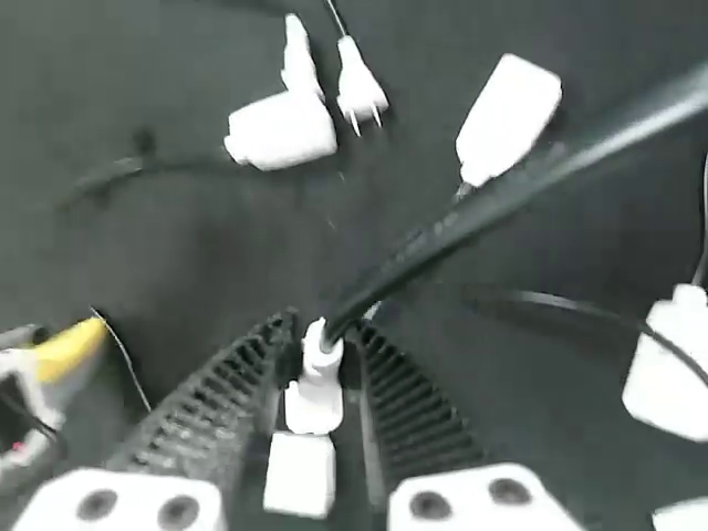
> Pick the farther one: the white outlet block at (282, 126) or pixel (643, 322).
the white outlet block at (282, 126)
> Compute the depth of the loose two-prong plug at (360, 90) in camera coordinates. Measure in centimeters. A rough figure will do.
27 centimetres
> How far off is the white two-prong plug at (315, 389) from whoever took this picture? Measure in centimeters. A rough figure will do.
12 centimetres
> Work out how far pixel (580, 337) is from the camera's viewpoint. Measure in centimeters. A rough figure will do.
23 centimetres
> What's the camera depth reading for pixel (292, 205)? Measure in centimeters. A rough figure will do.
29 centimetres
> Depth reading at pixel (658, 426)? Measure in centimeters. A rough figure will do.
22 centimetres
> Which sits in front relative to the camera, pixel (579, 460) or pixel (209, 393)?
pixel (209, 393)
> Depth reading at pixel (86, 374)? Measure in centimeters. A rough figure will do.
26 centimetres
